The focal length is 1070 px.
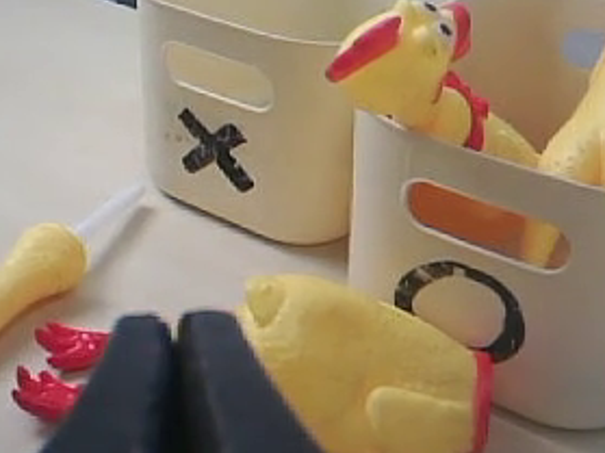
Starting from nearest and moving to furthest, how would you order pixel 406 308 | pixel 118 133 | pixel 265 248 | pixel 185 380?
pixel 185 380, pixel 406 308, pixel 265 248, pixel 118 133

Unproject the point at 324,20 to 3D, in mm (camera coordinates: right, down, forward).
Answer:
(18, -161, 831)

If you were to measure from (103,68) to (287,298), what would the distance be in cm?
42.6

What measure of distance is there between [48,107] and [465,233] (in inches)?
15.55

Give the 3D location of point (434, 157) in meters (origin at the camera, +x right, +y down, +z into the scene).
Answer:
(0.061, -0.033, 0.508)

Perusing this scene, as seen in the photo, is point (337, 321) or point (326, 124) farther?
point (326, 124)

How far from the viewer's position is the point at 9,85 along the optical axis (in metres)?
0.829

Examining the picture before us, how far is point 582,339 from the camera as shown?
1.725 ft

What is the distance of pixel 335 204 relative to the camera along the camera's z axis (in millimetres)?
657

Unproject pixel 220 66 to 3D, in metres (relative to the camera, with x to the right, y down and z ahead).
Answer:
(-0.048, -0.095, 0.626)

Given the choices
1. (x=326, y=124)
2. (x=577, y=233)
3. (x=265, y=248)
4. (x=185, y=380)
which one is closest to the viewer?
(x=185, y=380)

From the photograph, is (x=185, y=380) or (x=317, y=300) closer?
(x=185, y=380)

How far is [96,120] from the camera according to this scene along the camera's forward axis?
0.792 metres

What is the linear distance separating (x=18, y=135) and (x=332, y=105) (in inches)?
10.69

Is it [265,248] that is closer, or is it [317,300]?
[317,300]

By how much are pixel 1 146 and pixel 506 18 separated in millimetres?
358

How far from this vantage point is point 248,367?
0.337 ft

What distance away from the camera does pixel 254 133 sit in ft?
2.075

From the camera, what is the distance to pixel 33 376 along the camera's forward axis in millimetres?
553

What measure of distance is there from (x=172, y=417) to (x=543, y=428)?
49.2cm

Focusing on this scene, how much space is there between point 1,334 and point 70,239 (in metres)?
0.064

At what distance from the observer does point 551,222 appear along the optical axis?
0.495 m

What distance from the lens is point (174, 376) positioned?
0.331 feet
